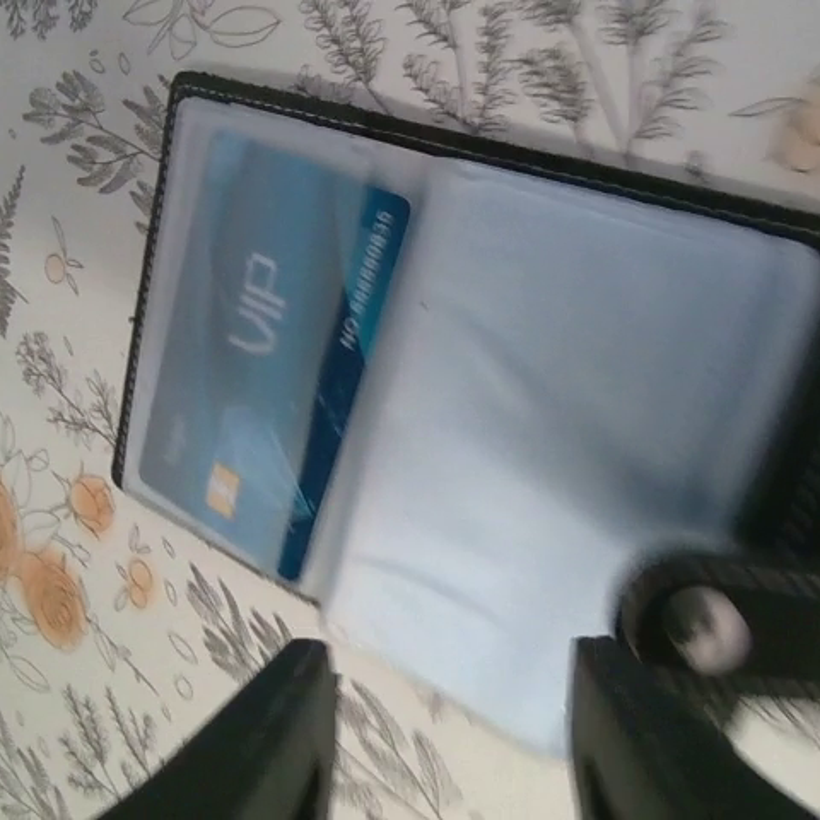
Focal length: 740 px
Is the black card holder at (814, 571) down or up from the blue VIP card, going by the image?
down

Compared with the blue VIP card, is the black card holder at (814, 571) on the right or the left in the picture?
right

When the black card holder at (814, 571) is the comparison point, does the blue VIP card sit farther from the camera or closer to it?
farther

